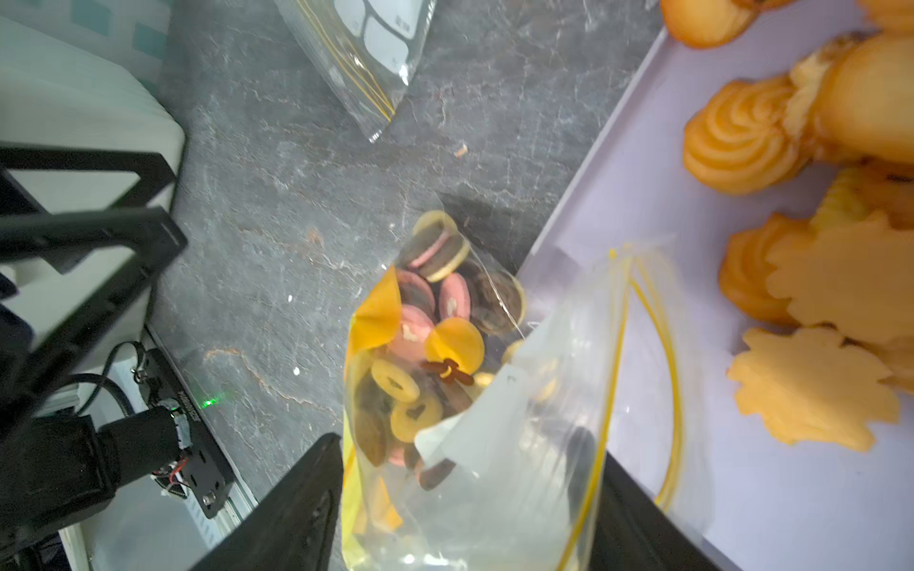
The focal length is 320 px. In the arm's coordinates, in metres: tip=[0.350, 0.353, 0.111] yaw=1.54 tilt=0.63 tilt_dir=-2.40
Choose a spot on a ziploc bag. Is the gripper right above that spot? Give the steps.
Ziploc bag: pixel (360, 38)
Spot straight below the gripper: (528, 368)
Gap right in the image ≈ -0.098 m
Gap up in the image ≈ 0.182 m
Image right, in the arm's axes = (cos(yaw), sin(yaw)) = (cos(1.54), sin(1.54)) = (0.031, 1.000)
Image up, in the arm's axes = (-sin(yaw), cos(yaw)) = (-1.000, 0.031)
Move = gap right × image right + gap up × image up = -0.098 × (0.031, 1.000) + 0.182 × (-1.000, 0.031) = (-0.185, -0.092) m
New position = tip + move = (0.350, 0.353) + (-0.185, -0.092) = (0.165, 0.261) m
Length of the move = √((-0.185)² + (-0.092)²) = 0.207 m
Lined up (within 0.02 m)? 0.207 ≥ 0.02, so no
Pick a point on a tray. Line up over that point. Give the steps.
Tray: pixel (814, 506)
Spot straight below the gripper: (528, 368)
Gap right in the image ≈ 0.115 m
Gap up in the image ≈ -0.036 m
Image right, in the arm's axes = (cos(yaw), sin(yaw)) = (cos(1.54), sin(1.54)) = (0.031, 1.000)
Image up, in the arm's axes = (-sin(yaw), cos(yaw)) = (-1.000, 0.031)
Move = gap right × image right + gap up × image up = 0.115 × (0.031, 1.000) + (-0.036) × (-1.000, 0.031) = (0.040, 0.114) m
New position = tip + move = (0.350, 0.353) + (0.040, 0.114) = (0.390, 0.467) m
Length of the move = √(0.040² + 0.114²) = 0.121 m
Lined up already (within 0.02 m)? 0.121 ≥ 0.02, so no
